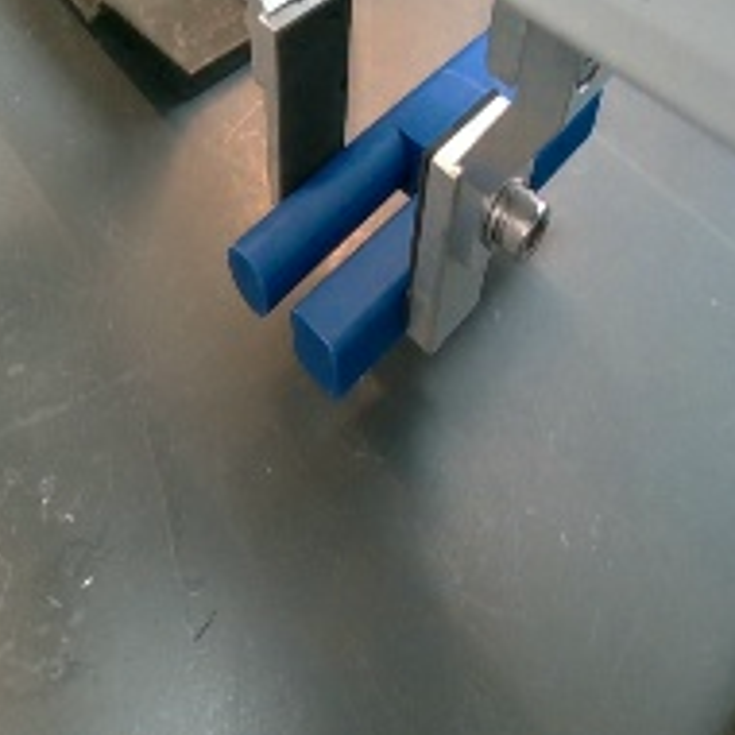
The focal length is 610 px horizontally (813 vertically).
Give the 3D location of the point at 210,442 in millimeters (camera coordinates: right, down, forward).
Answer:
(-40, 14, 152)

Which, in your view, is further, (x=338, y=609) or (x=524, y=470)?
(x=524, y=470)

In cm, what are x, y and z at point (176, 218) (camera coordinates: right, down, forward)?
(-5.9, -3.5, 18.4)

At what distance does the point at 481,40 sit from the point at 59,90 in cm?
14.4

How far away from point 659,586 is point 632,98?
0.145m

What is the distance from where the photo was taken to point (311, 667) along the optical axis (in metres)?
0.130

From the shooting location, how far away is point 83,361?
0.518ft

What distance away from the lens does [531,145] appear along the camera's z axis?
10.4 centimetres

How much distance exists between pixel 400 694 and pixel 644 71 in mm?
103

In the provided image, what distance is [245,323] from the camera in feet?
0.554

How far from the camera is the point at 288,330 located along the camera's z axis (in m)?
0.169

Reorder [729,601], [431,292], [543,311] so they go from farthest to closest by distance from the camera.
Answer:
1. [543,311]
2. [729,601]
3. [431,292]

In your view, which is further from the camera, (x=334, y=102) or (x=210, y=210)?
(x=210, y=210)

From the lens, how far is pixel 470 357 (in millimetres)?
171

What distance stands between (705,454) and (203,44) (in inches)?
7.33

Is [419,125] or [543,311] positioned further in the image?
[543,311]

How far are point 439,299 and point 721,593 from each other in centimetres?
8.9

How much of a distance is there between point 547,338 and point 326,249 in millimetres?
70

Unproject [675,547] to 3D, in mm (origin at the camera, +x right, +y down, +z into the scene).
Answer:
(75, 33, 152)

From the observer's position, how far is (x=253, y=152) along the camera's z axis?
20.0 centimetres

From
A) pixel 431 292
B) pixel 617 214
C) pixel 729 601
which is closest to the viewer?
pixel 431 292

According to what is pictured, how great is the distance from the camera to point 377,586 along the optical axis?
5.51 inches

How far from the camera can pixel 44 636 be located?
0.416 ft
